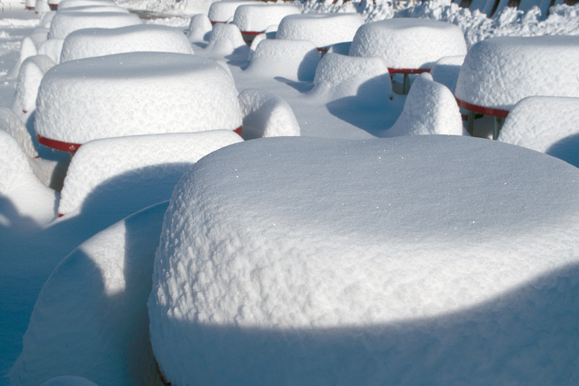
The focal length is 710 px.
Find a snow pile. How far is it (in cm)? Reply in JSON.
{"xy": [134, 97], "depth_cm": 355.1}
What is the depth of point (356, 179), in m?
2.350
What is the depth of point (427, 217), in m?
2.185
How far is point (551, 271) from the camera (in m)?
2.096
